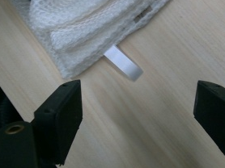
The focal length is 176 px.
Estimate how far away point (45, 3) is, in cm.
11.9
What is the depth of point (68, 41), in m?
0.120
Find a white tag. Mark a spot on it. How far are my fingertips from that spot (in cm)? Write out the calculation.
Where the fingertips would meet: at (136, 94), depth ≈ 11.2 cm
White tag: at (123, 63), depth ≈ 13.0 cm
Forward = object depth - fingertip depth = 13.0 - 11.2 = 1.8 cm
Right of the fingertips ≈ -0.8 cm
Down from the fingertips ≈ -2.1 cm
Straight-line distance = √(forward² + right² + down²) = √(1.8² + (-0.8)² + (-2.1)²) = 2.9 cm
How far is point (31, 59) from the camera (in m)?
0.145
